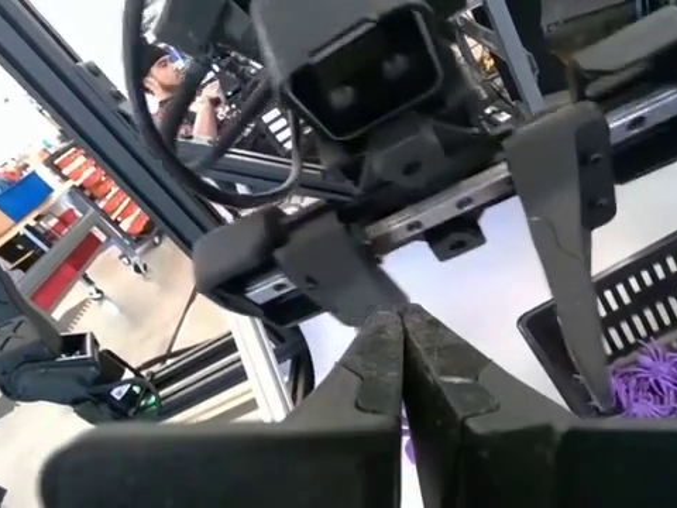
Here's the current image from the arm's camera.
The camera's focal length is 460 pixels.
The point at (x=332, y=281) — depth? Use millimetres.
It's 161 mm away.
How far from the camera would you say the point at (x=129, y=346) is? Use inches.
I'd estimate 111 in.
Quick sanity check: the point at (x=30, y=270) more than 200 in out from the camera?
Nope.
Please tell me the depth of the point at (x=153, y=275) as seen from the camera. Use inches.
Around 143 in.
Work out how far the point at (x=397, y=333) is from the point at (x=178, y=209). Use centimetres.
That's roughly 31 cm.
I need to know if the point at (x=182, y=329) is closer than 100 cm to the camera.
Nope.
